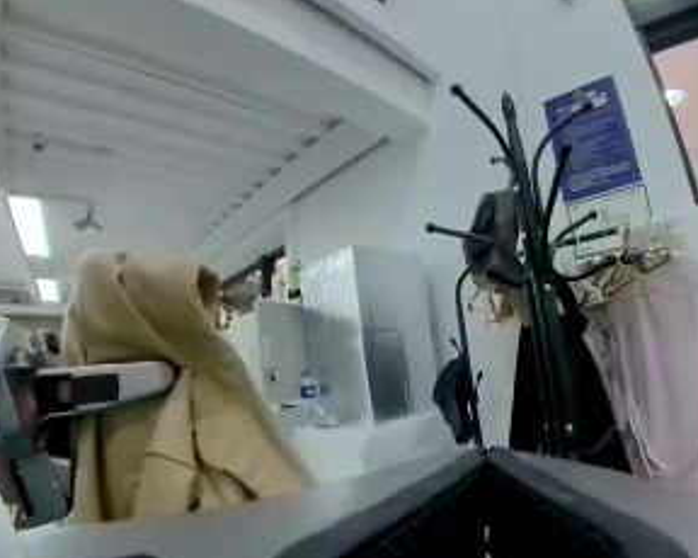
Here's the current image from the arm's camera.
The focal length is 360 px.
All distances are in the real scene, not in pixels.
The distance from pixel x=655, y=306 to pixel x=522, y=158 is 0.64 metres.
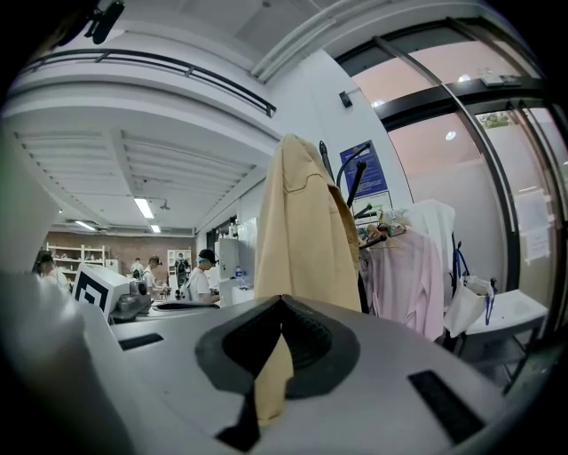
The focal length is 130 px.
The distance from pixel x=199, y=192 to pixel x=237, y=155 is 1.70 metres.
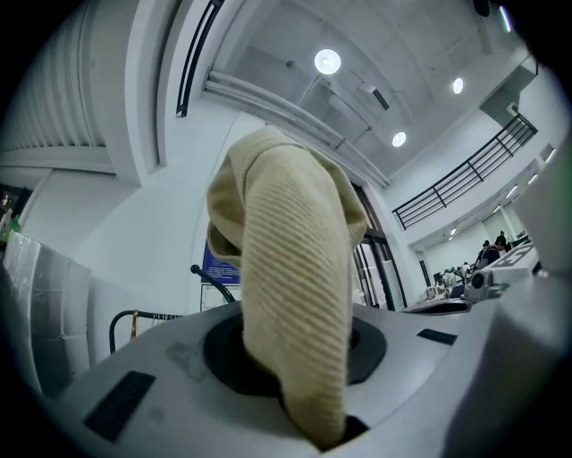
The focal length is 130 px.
The distance from pixel x=232, y=128 to pixel x=349, y=146 is 2.92 metres.
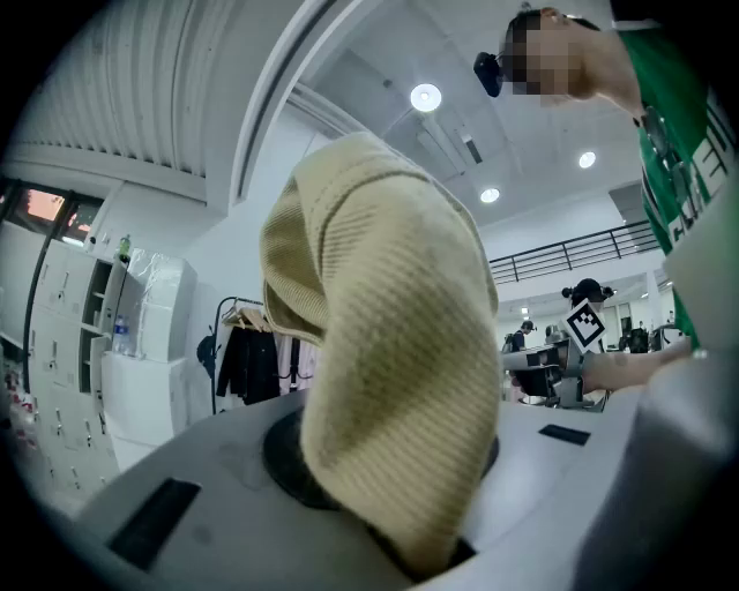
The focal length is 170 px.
The distance from pixel x=508, y=248 to pixel x=512, y=207 is 1.30 metres.
